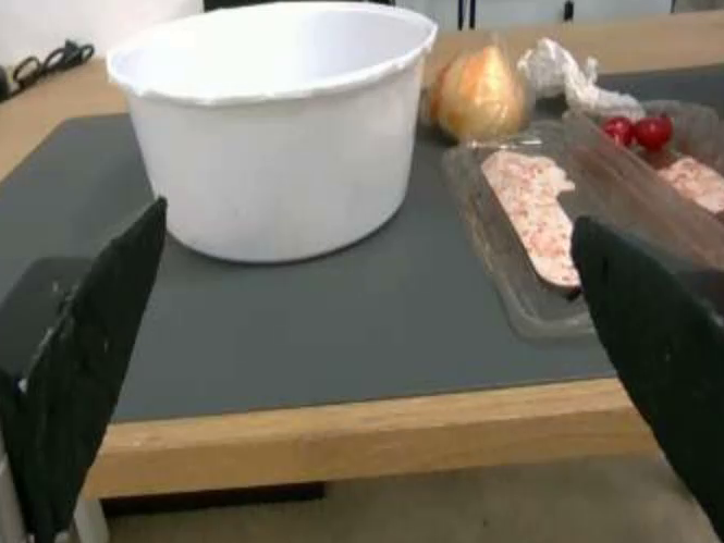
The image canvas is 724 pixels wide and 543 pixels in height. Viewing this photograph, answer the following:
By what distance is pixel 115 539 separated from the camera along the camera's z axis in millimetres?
1112

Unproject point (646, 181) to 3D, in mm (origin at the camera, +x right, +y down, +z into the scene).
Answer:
(180, -44, 347)

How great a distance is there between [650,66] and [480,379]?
0.51 metres

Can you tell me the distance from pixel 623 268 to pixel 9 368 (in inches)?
4.25

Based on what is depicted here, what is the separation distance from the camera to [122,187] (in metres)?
0.42

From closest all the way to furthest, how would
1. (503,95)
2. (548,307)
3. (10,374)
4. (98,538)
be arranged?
(10,374) < (548,307) < (503,95) < (98,538)

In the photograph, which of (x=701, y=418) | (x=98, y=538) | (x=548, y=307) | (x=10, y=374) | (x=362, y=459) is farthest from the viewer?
(x=98, y=538)

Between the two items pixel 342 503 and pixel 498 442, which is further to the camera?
pixel 342 503

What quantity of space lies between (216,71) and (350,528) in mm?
884

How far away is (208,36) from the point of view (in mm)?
434

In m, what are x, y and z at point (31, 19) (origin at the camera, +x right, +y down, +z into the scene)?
(-0.520, -0.297, 0.775)

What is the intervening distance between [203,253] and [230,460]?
128 millimetres

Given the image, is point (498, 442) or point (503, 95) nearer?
point (498, 442)

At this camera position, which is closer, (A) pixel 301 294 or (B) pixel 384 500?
(A) pixel 301 294

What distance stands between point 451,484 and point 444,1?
242.3 centimetres

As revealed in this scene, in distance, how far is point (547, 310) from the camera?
0.29 m

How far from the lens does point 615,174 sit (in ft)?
1.19

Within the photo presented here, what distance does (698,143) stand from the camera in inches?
15.49

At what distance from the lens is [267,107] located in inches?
10.69

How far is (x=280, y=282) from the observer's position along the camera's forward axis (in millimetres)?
315

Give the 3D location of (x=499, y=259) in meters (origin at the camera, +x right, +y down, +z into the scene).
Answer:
(0.081, -0.006, 0.326)

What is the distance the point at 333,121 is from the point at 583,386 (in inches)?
6.24

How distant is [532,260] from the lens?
314 mm
